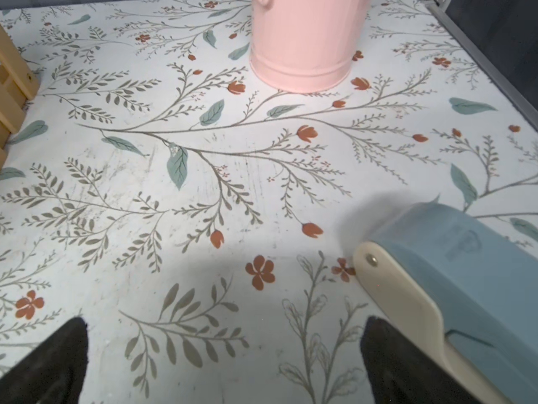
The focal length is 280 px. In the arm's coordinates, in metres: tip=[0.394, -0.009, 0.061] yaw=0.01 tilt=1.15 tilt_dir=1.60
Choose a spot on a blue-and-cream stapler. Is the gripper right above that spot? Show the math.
Blue-and-cream stapler: at (520, 310)
Going straight down, the gripper lands at: (236, 362)
Offset right in the picture: about 0.103 m
Offset up in the picture: about 0.009 m
Picture right, in the arm's axes = (cos(yaw), sin(yaw)) = (cos(0.01), sin(0.01)) = (1.000, 0.010)
Picture up, in the arm's axes = (-sin(yaw), cos(yaw)) = (-0.010, 1.000)
Move = offset right * picture right + offset up * picture up = 0.103 * (1.000, 0.010) + 0.009 * (-0.010, 1.000) = (0.103, 0.010) m
Target = tip + move = (0.394, -0.009) + (0.103, 0.010) = (0.497, 0.001) m
Distance to move = sqrt(0.103^2 + 0.010^2) = 0.103 m
Lined up (within 0.02 m)? 0.103 >= 0.02, so no
